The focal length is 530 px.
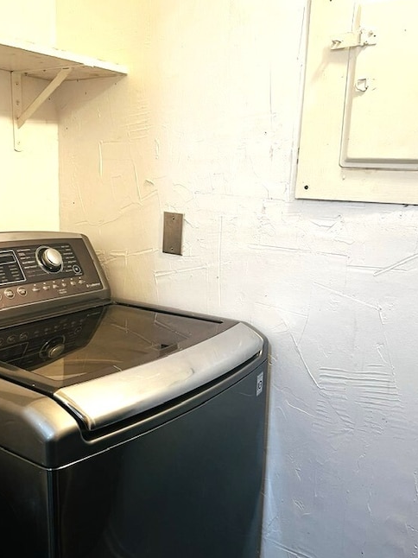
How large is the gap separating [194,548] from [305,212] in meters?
0.77

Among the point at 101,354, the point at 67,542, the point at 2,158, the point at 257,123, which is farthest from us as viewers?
the point at 2,158

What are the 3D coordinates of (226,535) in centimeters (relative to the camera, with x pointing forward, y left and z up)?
(120, -4, -59)

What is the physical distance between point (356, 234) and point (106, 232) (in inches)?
29.1

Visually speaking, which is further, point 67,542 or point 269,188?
point 269,188

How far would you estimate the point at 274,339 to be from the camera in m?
1.32

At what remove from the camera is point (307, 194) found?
4.01ft

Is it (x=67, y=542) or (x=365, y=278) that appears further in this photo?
(x=365, y=278)

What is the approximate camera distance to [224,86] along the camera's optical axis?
132 centimetres

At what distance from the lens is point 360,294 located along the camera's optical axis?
46.9 inches

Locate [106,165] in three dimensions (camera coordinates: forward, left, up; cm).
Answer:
(154, 29, 32)

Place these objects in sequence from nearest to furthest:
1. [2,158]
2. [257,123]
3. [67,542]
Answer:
[67,542] → [257,123] → [2,158]

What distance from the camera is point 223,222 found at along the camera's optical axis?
1361mm

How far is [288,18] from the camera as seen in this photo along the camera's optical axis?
1.21m

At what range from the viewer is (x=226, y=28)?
1298 millimetres

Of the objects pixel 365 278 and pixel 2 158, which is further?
pixel 2 158

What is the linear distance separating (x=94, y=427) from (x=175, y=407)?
0.19 m

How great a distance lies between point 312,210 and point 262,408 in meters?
0.49

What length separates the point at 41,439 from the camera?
759mm

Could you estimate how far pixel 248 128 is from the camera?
1293 mm

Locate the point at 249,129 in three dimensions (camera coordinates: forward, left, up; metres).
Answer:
(1.29, -0.10, 0.35)

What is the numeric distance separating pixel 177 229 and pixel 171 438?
634 millimetres

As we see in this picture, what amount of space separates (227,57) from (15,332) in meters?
0.82
